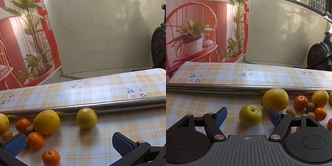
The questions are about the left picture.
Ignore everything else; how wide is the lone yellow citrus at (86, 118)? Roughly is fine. 46 mm
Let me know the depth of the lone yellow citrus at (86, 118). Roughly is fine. 276 mm
